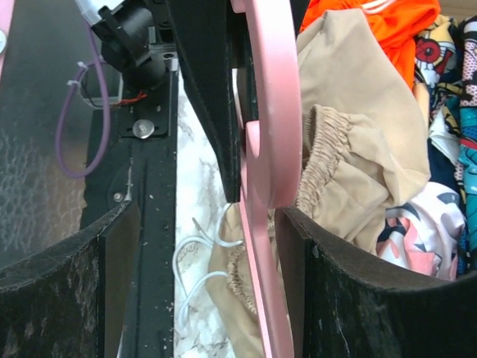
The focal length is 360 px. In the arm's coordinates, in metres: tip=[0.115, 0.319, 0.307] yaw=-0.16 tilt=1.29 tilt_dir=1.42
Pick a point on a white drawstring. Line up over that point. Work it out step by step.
White drawstring: at (183, 312)
Where the gripper would land: (225, 271)
Offset right in the image ≈ -0.052 m
Offset up in the image ≈ -0.034 m
Image right, in the arm's axes = (cos(yaw), sin(yaw)) = (cos(-0.16), sin(-0.16)) = (0.987, -0.159)
Image up, in the arm's axes = (-sin(yaw), cos(yaw)) = (0.159, 0.987)
Move = offset right × image right + offset up × image up = -0.052 × (0.987, -0.159) + (-0.034) × (0.159, 0.987) = (-0.057, -0.025) m
Goal = tip + move = (0.115, 0.319) + (-0.057, -0.025) = (0.058, 0.294) m
Length of the move = √((-0.057)² + (-0.025)²) = 0.062 m
Lined up to begin with (within 0.02 m)? 0.062 ≥ 0.02, so no
